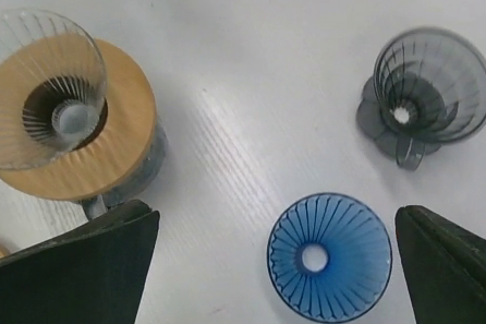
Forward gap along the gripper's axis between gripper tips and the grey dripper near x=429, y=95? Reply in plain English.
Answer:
0.229 m ahead.
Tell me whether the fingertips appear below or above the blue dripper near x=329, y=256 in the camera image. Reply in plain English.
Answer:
The fingertips appear above the blue dripper near x=329, y=256 in the camera image.
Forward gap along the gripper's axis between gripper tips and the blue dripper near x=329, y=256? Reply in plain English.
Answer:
0.101 m ahead.
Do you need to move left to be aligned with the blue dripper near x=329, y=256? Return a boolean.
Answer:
false
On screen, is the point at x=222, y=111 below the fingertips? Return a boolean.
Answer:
False.
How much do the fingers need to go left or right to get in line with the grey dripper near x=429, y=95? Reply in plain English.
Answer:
From here, 0.143 m to the right.
